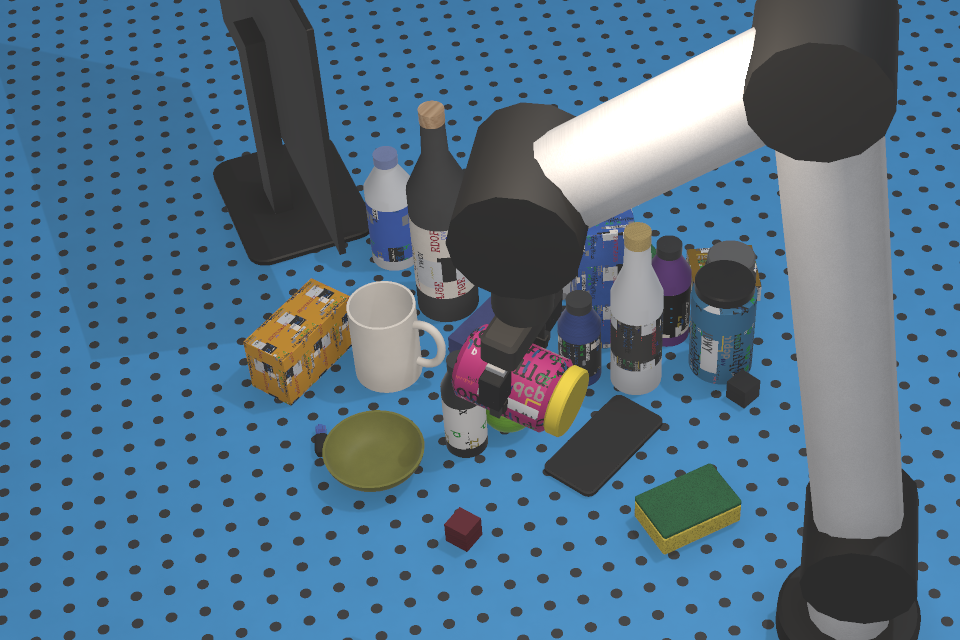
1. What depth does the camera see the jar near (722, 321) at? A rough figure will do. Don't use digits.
one hundred ninety-six centimetres
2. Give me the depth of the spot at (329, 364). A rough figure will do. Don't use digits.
two hundred nine centimetres
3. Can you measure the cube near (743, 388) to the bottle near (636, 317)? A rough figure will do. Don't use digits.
sixteen centimetres
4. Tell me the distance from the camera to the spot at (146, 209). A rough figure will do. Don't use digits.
two hundred thirty-two centimetres
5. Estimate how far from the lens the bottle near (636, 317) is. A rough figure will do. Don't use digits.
one hundred ninety-five centimetres
